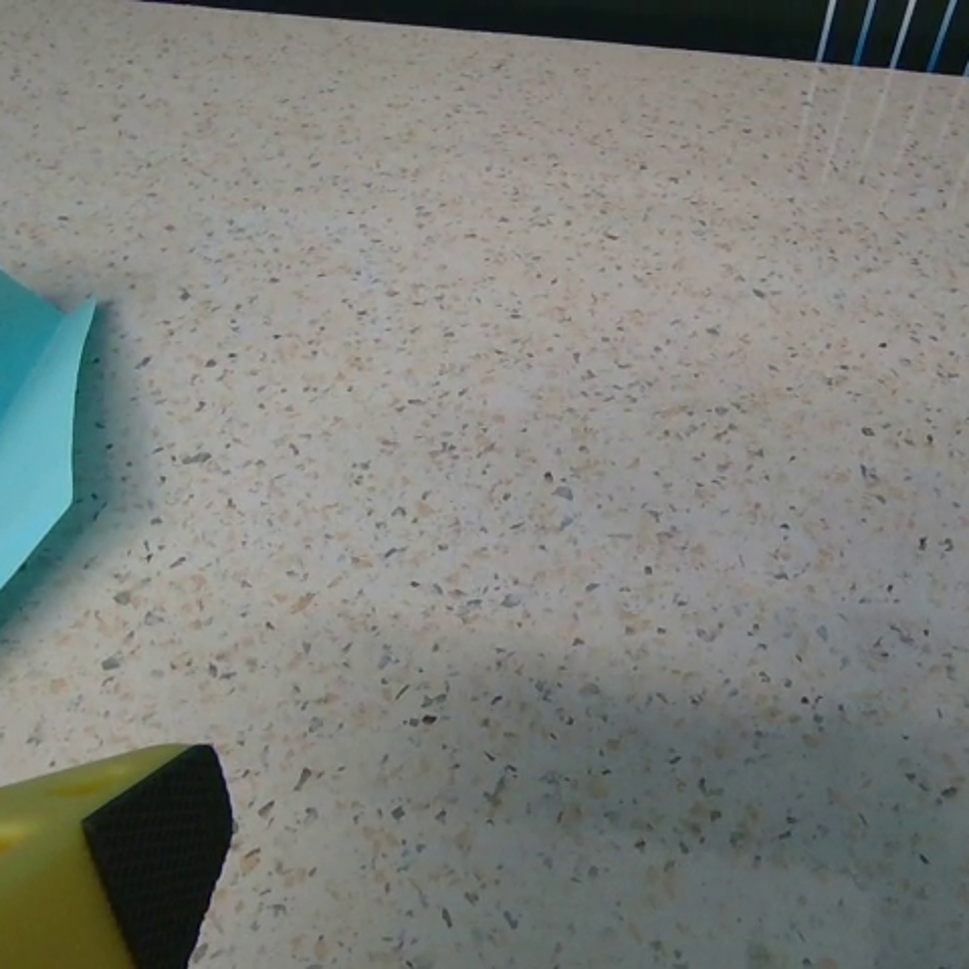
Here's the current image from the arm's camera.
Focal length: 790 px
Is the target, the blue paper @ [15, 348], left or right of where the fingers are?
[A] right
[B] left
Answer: B
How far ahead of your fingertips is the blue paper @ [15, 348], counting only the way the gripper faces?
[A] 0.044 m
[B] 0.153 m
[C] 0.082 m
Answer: B
